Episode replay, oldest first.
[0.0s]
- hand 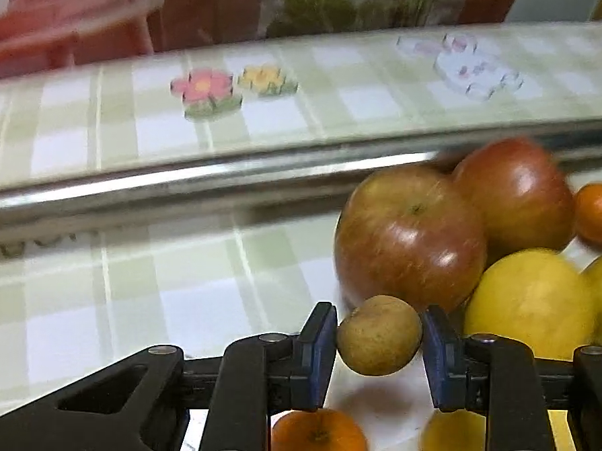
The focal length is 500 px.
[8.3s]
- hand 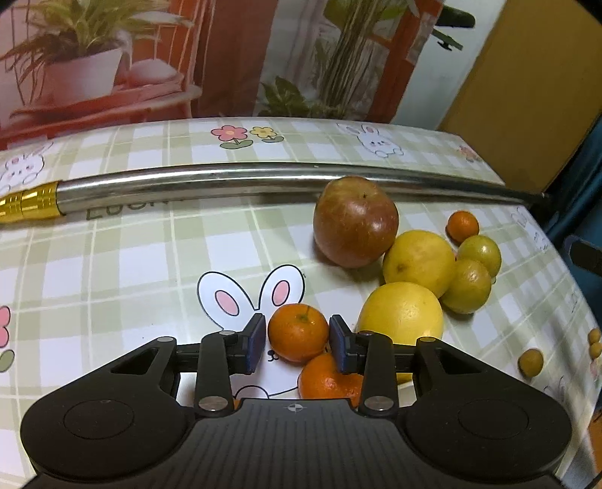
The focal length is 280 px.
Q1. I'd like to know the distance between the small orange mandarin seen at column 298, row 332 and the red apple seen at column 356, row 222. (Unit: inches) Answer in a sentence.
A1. The estimated distance from the red apple seen at column 356, row 222 to the small orange mandarin seen at column 298, row 332 is 3.1 inches.

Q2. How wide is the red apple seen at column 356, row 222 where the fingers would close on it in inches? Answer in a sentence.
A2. The red apple seen at column 356, row 222 is approximately 2.3 inches in width.

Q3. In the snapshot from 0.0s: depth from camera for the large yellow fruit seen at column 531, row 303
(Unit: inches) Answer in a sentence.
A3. The camera depth at the large yellow fruit seen at column 531, row 303 is 7.0 inches.

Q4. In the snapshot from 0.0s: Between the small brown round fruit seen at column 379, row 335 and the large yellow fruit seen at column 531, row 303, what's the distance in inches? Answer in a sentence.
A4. From the small brown round fruit seen at column 379, row 335 to the large yellow fruit seen at column 531, row 303 it is 2.8 inches.

